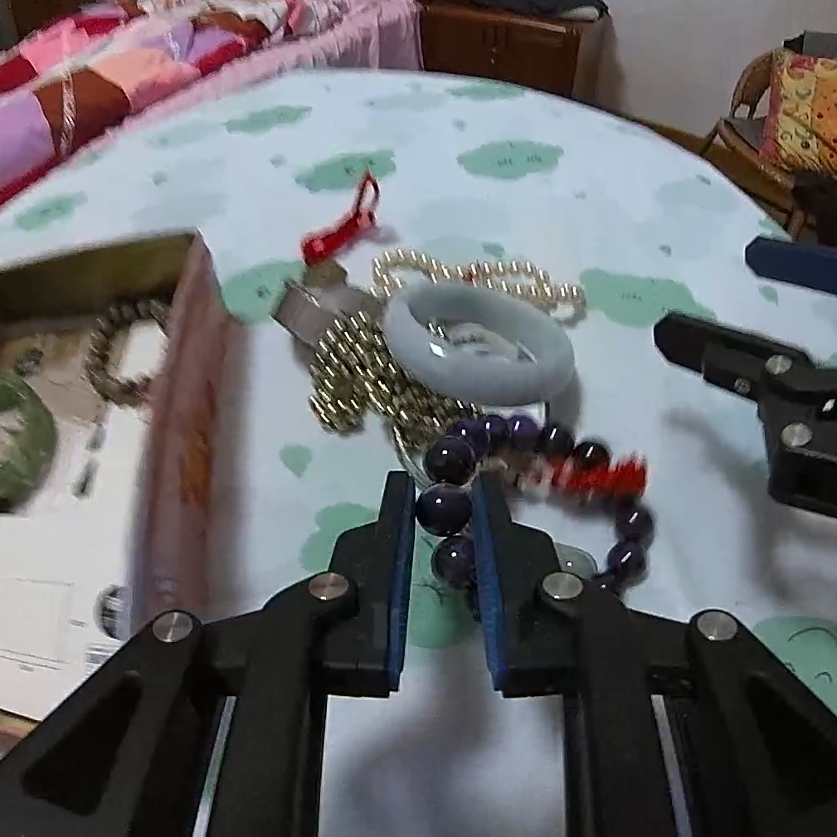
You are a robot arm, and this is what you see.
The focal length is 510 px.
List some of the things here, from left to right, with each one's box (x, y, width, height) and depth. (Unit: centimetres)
1. brown bead bracelet: [85, 299, 83, 107]; 18.4 cm
2. red tassel: [301, 171, 79, 95]; 25.2 cm
3. pearl necklace: [372, 248, 214, 74]; 23.3 cm
4. pale jade bangle: [382, 282, 193, 124]; 16.2 cm
5. brown wooden nightstand: [421, 2, 187, 102]; 131.2 cm
6. red tassel: [543, 456, 105, 43]; 14.6 cm

